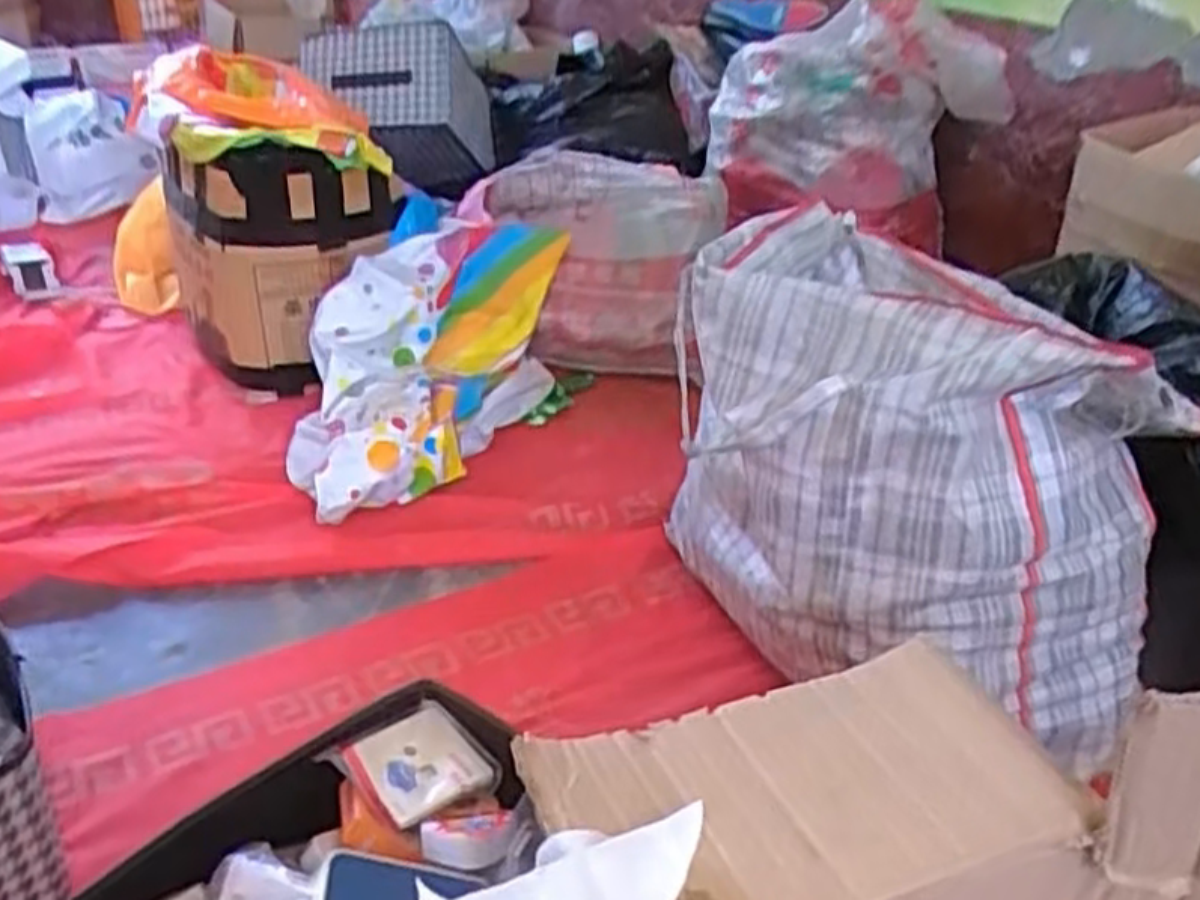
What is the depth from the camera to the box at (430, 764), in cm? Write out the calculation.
Edge pixels: (344, 750), (497, 782)
Actual span parallel to the image plane: about 12.4 cm
Span in the image = sqrt((497 - 344)^2 + (782 - 750)^2) = 156 px
Focal length: about 1060 px
Depth = focal length * actual span / span in the image = 1060 * 12.4 / 156 = 84.3 cm
